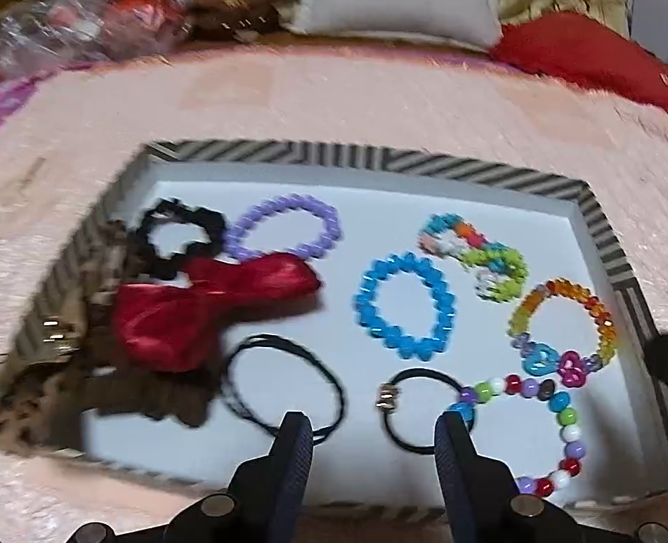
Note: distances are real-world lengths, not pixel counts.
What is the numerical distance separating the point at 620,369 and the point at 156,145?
34.3cm

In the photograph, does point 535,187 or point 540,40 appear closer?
point 535,187

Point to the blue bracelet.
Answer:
(406, 302)

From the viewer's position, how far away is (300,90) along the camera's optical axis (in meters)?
0.45

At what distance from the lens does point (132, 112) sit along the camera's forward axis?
16.78 inches

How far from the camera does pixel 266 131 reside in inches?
14.99

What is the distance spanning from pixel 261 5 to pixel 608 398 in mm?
820

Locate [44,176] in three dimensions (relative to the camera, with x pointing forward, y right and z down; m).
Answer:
(0.344, -0.281, -0.098)

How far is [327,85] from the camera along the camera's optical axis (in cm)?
45.7

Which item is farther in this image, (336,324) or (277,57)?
(277,57)

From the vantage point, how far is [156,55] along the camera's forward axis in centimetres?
55.7

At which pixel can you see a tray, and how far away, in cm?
(375, 172), 29.5 cm

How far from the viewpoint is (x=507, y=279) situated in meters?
0.25

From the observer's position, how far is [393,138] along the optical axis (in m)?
0.38

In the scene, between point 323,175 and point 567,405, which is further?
point 323,175

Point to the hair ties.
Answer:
(283, 397)

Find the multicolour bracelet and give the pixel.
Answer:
(544,431)

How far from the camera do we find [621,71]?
0.51m

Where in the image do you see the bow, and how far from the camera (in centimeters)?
[206,309], 19.1 centimeters

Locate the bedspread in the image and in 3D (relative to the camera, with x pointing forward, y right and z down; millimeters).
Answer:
[445, 123], at (403, 108, -150)

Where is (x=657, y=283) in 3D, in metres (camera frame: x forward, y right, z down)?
(0.256, 0.238, 0.003)

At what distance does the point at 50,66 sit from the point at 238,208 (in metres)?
0.62

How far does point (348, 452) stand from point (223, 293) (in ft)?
0.31
